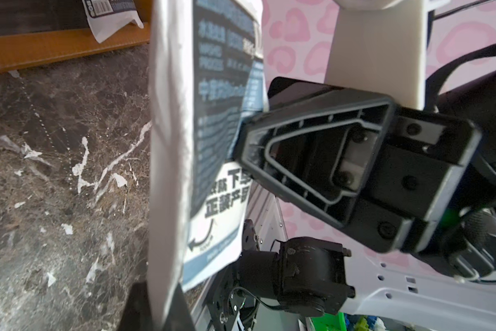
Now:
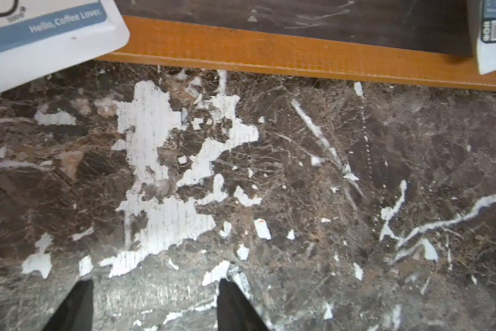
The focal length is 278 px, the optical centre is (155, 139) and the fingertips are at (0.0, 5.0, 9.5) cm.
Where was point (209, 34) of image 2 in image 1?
out of view
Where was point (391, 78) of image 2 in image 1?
[33, 62]
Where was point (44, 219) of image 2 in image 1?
out of view
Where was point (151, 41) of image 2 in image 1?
out of view
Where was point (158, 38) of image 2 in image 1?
out of view
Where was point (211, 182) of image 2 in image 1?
out of view
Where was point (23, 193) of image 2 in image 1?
out of view
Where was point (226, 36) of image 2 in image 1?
out of view
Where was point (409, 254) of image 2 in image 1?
[105, 191]
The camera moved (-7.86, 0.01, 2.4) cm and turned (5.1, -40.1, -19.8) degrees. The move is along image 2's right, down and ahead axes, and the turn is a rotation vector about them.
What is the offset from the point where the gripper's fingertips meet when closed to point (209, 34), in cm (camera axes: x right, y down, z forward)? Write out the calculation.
Match in image 1: out of view, so can't triangulate
Estimated depth ≈ 14.8 cm
Right of the camera ≈ 2.9 cm
Down from the camera ≈ -5.2 cm
From the fingertips = (right, down, depth) − fingertips = (2.9, -5.2, 14.8) − (0.0, 5.0, 9.5) = (2.9, -10.2, 5.3) cm
If I closed now, would that point be between the fingertips? no
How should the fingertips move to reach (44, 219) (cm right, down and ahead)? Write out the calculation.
Match in image 1: out of view, so can't triangulate
Estimated depth ≈ 14.6 cm
Right of the camera ≈ -5.8 cm
Down from the camera ≈ 3.9 cm
From the fingertips = (right, down, depth) − fingertips = (-5.8, 3.9, 14.6) − (0.0, 5.0, 9.5) = (-5.8, -1.1, 5.1) cm
If I closed now, would that point be between the fingertips? no
